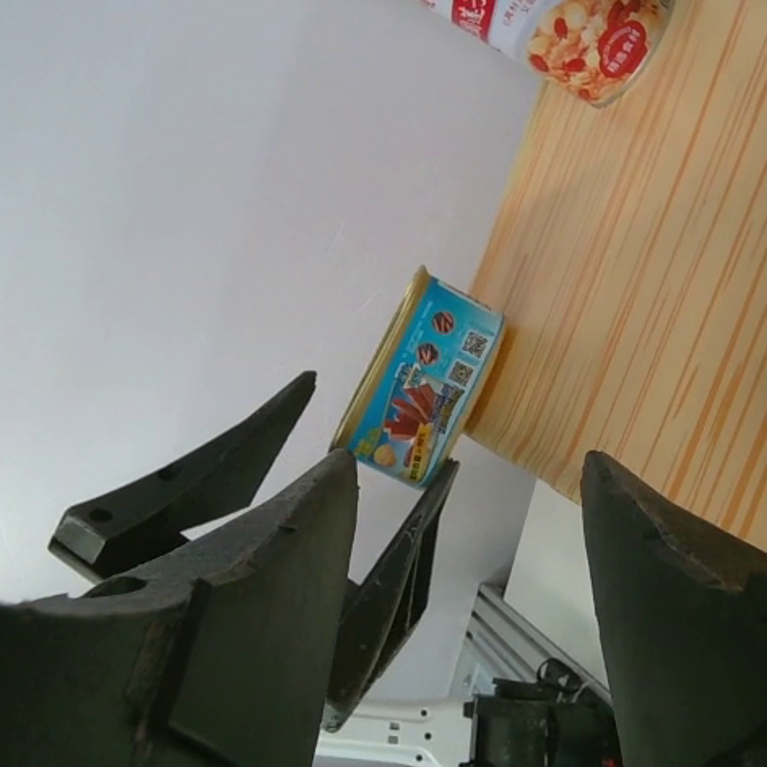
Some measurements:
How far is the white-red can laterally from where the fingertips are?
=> right by 5.4 cm
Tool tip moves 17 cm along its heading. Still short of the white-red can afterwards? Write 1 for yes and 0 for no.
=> 1
